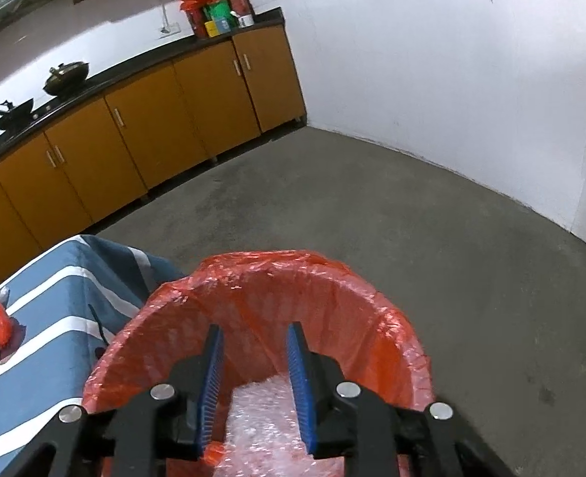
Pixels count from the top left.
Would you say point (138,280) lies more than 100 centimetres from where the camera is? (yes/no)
no
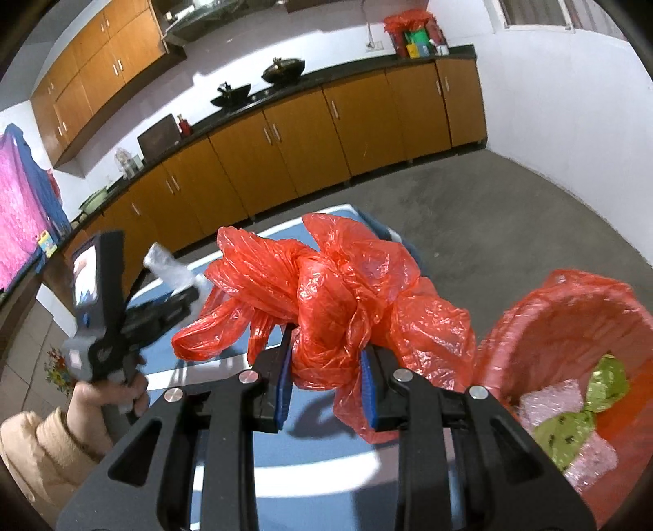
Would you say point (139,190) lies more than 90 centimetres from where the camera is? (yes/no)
yes
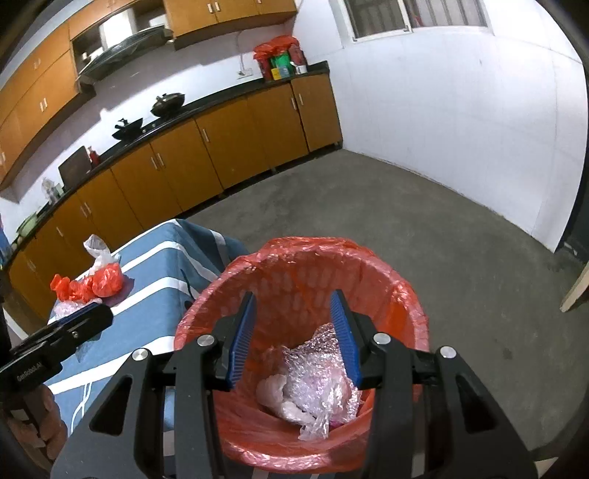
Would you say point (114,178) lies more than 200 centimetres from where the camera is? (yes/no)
no
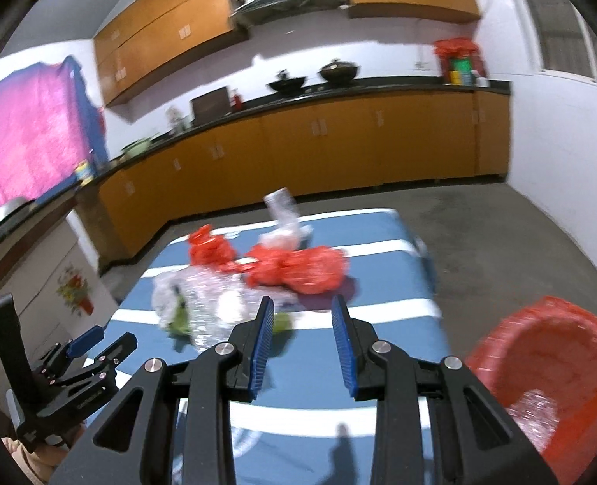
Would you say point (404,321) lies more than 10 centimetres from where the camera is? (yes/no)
yes
